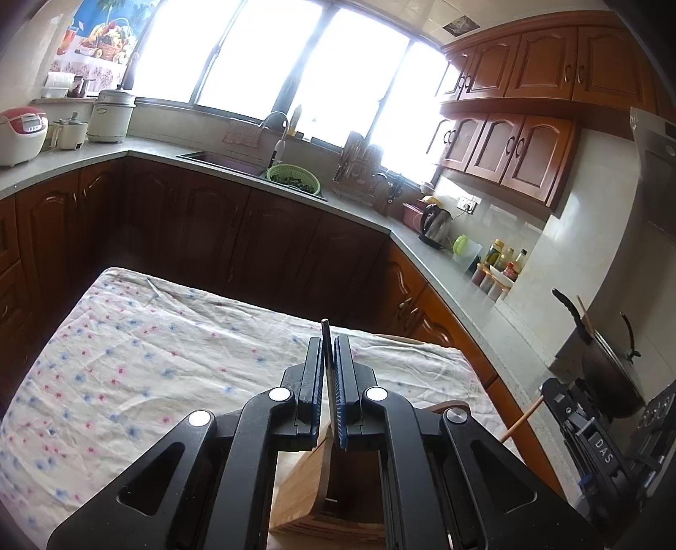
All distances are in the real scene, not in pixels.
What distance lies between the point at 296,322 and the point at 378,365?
0.161 metres

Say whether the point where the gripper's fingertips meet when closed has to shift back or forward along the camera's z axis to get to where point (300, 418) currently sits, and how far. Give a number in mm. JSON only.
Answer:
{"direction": "back", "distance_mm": 58}

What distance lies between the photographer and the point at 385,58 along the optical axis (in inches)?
55.74

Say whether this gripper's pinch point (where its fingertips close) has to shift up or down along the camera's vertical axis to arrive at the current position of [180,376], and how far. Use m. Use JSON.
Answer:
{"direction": "down", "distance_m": 0.084}

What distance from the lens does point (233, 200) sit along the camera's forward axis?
1.119m

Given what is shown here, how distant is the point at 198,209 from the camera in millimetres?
1117

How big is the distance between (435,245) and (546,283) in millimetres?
740

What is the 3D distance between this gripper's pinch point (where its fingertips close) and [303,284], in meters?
1.247

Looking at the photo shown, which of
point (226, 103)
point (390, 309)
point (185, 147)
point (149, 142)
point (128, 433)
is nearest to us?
point (128, 433)

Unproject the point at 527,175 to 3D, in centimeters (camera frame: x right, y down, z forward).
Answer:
(84.9, -42.9, 78.7)

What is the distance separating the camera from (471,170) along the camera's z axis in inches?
44.70

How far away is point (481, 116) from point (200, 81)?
1.882 metres

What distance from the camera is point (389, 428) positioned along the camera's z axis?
62 millimetres

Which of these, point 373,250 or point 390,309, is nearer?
point 390,309

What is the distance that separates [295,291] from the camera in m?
1.392

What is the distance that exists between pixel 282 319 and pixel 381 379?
0.193m

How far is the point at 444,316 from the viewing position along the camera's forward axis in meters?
0.776

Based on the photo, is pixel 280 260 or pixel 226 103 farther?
pixel 226 103

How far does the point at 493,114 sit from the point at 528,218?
591mm

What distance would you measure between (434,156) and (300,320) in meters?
1.590

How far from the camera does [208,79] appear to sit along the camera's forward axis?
4.444 ft

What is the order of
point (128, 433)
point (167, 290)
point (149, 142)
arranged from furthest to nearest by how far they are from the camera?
point (149, 142), point (167, 290), point (128, 433)

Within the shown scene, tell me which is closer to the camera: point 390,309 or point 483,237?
point 390,309

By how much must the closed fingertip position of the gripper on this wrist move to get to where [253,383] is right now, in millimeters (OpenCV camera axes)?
(-91, 99, 175)

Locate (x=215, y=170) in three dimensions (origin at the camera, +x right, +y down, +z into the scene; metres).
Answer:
(-0.495, -0.483, 1.038)

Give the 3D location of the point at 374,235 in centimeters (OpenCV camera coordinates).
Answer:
(24.3, -21.3, 127.5)

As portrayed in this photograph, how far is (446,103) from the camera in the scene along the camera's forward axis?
49.55 inches
